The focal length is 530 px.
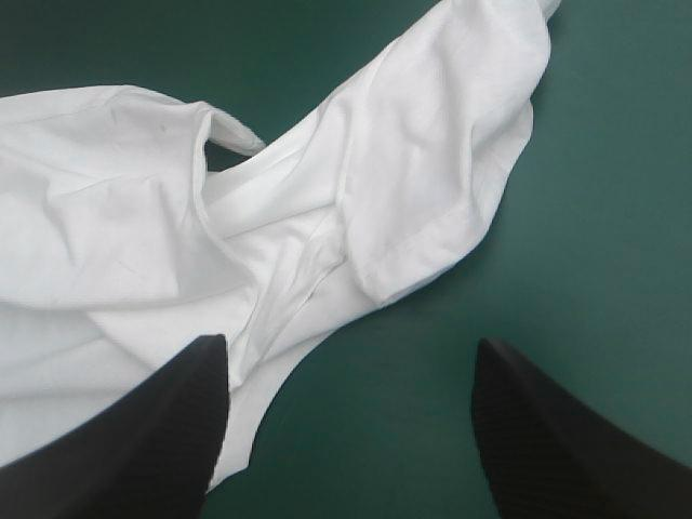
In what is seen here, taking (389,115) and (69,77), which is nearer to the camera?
(389,115)

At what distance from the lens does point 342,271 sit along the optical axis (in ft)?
1.010

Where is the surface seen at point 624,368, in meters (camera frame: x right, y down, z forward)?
(0.141, 0.067, 0.272)

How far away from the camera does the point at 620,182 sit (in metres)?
0.283

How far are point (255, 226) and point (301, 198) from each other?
3.4cm

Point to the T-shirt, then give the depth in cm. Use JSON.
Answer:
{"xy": [130, 237], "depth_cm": 34.0}

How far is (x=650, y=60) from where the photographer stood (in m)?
0.286

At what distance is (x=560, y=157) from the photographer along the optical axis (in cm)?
29.3

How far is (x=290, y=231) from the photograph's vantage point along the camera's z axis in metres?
0.328

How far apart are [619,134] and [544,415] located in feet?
0.800

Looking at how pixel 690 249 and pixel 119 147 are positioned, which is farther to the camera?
pixel 119 147

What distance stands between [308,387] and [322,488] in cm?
5.5

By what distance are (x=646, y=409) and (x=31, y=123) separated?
40.8cm

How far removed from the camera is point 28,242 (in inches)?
13.69

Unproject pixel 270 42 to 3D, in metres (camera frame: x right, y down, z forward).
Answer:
(-0.049, -0.126, 0.353)

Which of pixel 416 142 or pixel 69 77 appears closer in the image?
pixel 416 142

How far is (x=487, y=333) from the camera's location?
292 millimetres

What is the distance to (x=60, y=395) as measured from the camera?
1.084 feet
